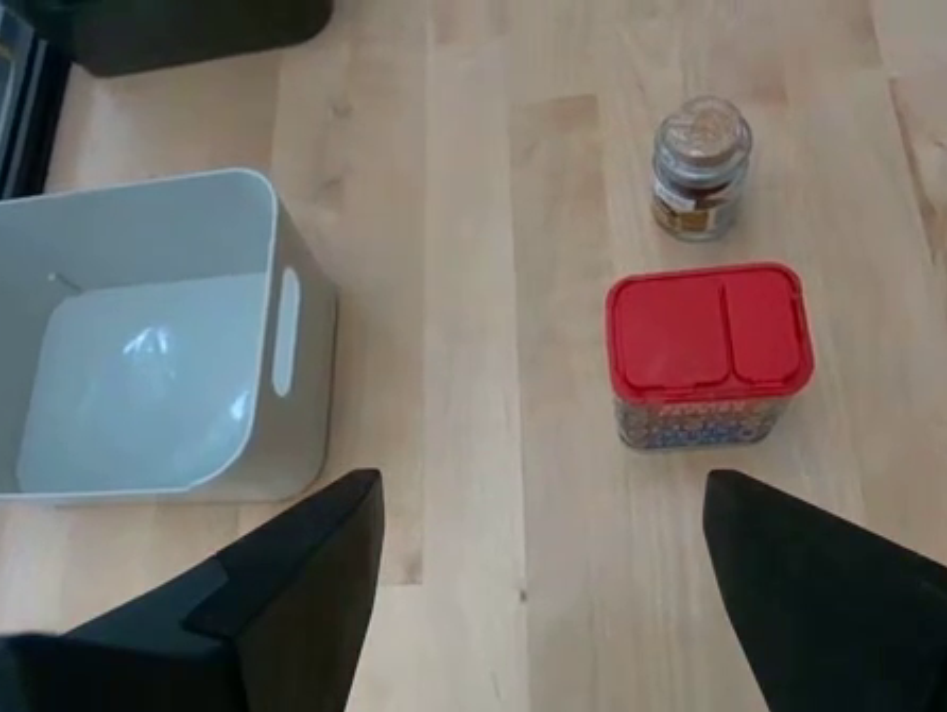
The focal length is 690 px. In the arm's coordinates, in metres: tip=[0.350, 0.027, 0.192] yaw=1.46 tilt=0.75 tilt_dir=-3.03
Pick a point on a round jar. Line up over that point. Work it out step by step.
Round jar: at (701, 164)
Where the gripper would land: (601, 602)
Gap right in the picture ≈ 0.053 m
Gap up in the picture ≈ 0.166 m
Picture right, in the arm's axes = (cos(yaw), sin(yaw)) = (cos(1.46), sin(1.46)) = (0.111, 0.994)
Picture up, in the arm's axes = (-sin(yaw), cos(yaw)) = (-0.994, 0.111)
Move = gap right × picture right + gap up × picture up = 0.053 × (0.111, 0.994) + 0.166 × (-0.994, 0.111) = (-0.159, 0.071) m
New position = tip + move = (0.350, 0.027) + (-0.159, 0.071) = (0.191, 0.098) m
Length of the move = √((-0.159)² + 0.071²) = 0.174 m
Lined up before moving (within 0.02 m)? 0.174 ≥ 0.02, so no
